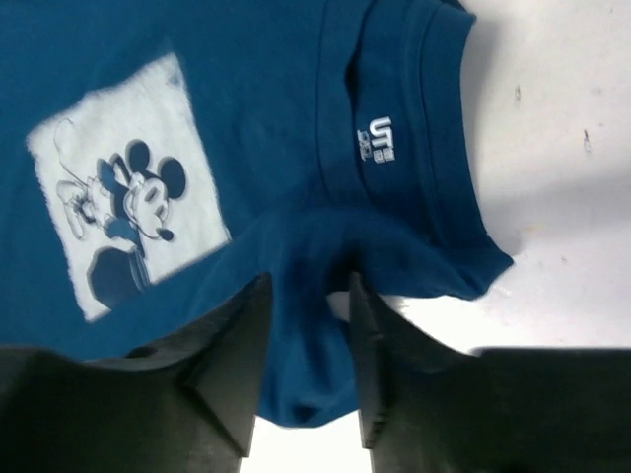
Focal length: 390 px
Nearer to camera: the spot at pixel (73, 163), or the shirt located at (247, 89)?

shirt located at (247, 89)

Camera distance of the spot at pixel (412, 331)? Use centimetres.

9.0

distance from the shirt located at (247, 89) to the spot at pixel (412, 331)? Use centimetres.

18.8

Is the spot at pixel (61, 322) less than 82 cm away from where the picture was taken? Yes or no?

Yes

